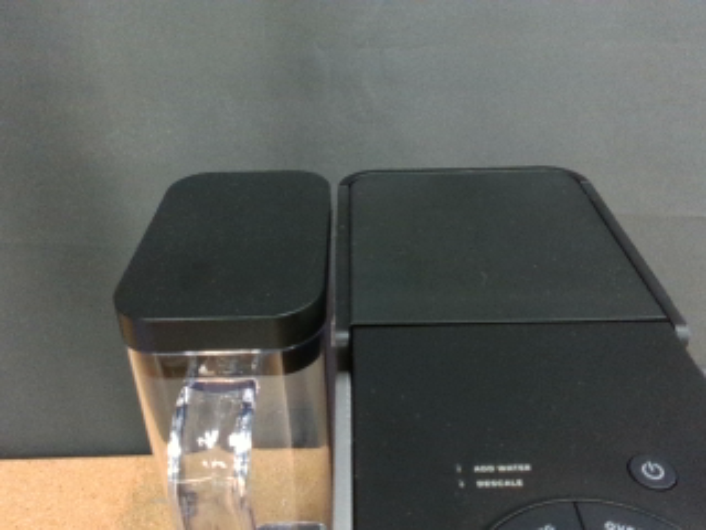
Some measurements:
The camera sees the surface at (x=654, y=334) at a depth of 22.4 centimetres.
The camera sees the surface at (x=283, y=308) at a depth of 24.0 centimetres.
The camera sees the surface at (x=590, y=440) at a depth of 18.6 centimetres.
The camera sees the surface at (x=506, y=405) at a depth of 19.7 centimetres.
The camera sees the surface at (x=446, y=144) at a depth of 47.6 centimetres.
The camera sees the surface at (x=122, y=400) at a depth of 56.4 centimetres.
